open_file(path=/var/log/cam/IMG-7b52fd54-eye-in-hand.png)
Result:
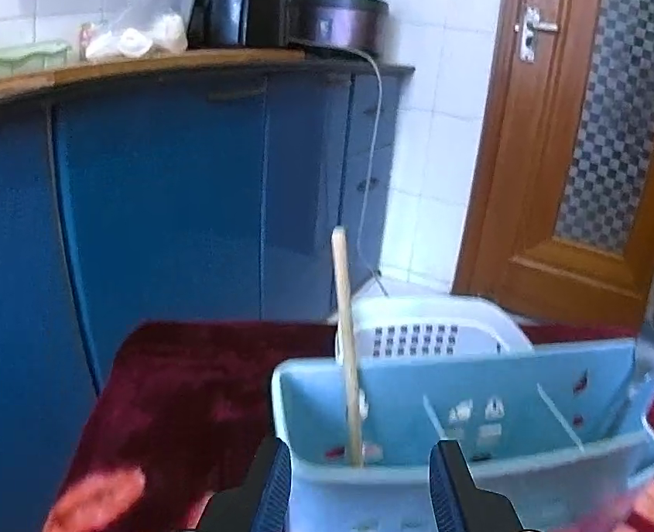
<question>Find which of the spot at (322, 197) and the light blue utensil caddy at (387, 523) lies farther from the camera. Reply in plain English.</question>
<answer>Comparing the spot at (322, 197) with the light blue utensil caddy at (387, 523), the object at greater depth is the spot at (322, 197).</answer>
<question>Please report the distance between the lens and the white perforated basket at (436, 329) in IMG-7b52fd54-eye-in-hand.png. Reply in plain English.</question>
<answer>Seen from the camera, the white perforated basket at (436, 329) in IMG-7b52fd54-eye-in-hand.png lies at a depth of 13.8 inches.</answer>
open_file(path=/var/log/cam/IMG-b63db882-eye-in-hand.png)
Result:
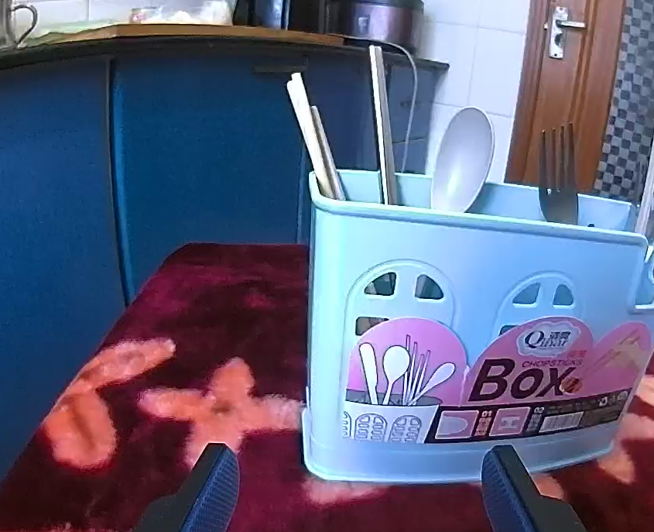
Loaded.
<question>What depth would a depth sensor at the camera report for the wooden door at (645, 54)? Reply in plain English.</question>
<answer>The distance from the camera to the wooden door at (645, 54) comes out to 44.7 inches.</answer>
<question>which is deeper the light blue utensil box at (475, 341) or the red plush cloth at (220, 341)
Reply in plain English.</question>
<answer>Depth comparison of the light blue utensil box at (475, 341) and the red plush cloth at (220, 341): the farther is the red plush cloth.</answer>
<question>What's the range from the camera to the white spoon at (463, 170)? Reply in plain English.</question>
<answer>The image puts the white spoon at (463, 170) at a depth of 8.4 inches.</answer>
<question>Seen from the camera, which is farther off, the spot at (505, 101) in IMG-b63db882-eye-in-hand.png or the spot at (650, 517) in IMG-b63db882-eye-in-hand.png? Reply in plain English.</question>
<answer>Comparing how far the spot at (505, 101) in IMG-b63db882-eye-in-hand.png and the spot at (650, 517) in IMG-b63db882-eye-in-hand.png are from the camera, the farther is the spot at (505, 101) in IMG-b63db882-eye-in-hand.png.</answer>
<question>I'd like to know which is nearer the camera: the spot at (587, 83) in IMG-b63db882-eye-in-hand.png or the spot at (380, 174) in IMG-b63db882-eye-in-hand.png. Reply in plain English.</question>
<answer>Measured from the camera, the closer of the spot at (587, 83) in IMG-b63db882-eye-in-hand.png and the spot at (380, 174) in IMG-b63db882-eye-in-hand.png is the spot at (380, 174) in IMG-b63db882-eye-in-hand.png.</answer>
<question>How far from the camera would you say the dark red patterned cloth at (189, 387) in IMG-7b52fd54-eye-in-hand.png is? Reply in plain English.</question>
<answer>The dark red patterned cloth at (189, 387) in IMG-7b52fd54-eye-in-hand.png sits 14.7 inches from the camera.</answer>
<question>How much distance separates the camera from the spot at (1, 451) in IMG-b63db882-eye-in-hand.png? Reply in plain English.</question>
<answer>By my estimate, the spot at (1, 451) in IMG-b63db882-eye-in-hand.png is 20.6 inches from the camera.</answer>
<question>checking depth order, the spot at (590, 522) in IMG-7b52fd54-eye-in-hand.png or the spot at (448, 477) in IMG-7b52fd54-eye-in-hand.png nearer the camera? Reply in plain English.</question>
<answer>Of the spot at (448, 477) in IMG-7b52fd54-eye-in-hand.png and the spot at (590, 522) in IMG-7b52fd54-eye-in-hand.png, the one nearer the lens is the spot at (448, 477) in IMG-7b52fd54-eye-in-hand.png.</answer>
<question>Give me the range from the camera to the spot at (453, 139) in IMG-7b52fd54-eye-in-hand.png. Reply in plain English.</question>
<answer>The scene depth at the spot at (453, 139) in IMG-7b52fd54-eye-in-hand.png is 59.6 inches.</answer>
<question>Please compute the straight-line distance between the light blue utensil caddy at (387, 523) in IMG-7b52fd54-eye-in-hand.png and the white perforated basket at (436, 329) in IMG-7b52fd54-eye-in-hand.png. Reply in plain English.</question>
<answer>Measured in 3D, the distance from the light blue utensil caddy at (387, 523) in IMG-7b52fd54-eye-in-hand.png to the white perforated basket at (436, 329) in IMG-7b52fd54-eye-in-hand.png is 8.5 inches.</answer>
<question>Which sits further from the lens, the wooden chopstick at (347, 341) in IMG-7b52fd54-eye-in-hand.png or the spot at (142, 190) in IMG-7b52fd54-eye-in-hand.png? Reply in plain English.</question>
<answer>Given the spot at (142, 190) in IMG-7b52fd54-eye-in-hand.png and the wooden chopstick at (347, 341) in IMG-7b52fd54-eye-in-hand.png, the farther one from the lens is the spot at (142, 190) in IMG-7b52fd54-eye-in-hand.png.</answer>
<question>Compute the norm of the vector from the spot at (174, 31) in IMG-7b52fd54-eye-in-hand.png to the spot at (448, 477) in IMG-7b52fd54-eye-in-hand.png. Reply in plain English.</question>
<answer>The 3D distance between the spot at (174, 31) in IMG-7b52fd54-eye-in-hand.png and the spot at (448, 477) in IMG-7b52fd54-eye-in-hand.png comes to 40.2 inches.</answer>
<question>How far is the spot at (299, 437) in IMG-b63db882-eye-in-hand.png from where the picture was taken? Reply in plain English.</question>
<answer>The depth of the spot at (299, 437) in IMG-b63db882-eye-in-hand.png is 9.8 inches.</answer>
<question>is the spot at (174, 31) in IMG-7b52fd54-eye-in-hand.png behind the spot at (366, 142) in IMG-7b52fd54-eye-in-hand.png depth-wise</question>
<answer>no</answer>
